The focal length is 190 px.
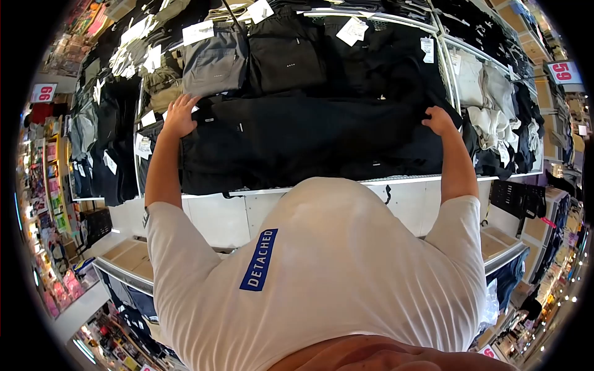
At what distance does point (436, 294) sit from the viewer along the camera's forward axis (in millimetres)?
170

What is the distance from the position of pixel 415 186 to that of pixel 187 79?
1.719m

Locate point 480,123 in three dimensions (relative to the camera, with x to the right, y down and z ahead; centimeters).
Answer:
(71.9, -24.6, 50.7)

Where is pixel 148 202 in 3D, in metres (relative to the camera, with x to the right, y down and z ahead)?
(-0.326, 0.041, 0.291)

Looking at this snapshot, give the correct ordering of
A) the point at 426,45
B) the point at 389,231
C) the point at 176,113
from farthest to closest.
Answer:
the point at 426,45 → the point at 176,113 → the point at 389,231

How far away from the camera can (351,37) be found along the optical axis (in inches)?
22.26

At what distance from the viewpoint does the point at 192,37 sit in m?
0.445

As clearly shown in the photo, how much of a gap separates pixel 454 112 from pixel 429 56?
277 mm

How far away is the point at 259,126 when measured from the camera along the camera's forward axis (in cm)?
54.9

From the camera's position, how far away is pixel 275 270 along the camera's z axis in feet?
0.777

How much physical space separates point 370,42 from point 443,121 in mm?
416

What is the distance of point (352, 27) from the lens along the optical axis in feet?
1.780

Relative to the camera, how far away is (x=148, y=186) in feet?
1.007

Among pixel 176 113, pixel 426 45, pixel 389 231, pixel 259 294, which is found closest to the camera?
pixel 259 294

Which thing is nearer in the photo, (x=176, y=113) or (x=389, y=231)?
(x=389, y=231)

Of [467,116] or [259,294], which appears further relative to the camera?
[467,116]

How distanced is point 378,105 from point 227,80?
51.9cm

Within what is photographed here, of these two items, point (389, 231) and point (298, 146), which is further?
point (298, 146)

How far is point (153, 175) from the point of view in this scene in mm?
315

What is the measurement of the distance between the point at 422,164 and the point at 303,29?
0.667 metres

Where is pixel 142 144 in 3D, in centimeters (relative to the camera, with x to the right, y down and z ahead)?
(-67.7, -15.8, 56.1)

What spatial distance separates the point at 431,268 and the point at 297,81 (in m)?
0.643

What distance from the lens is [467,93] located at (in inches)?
23.57
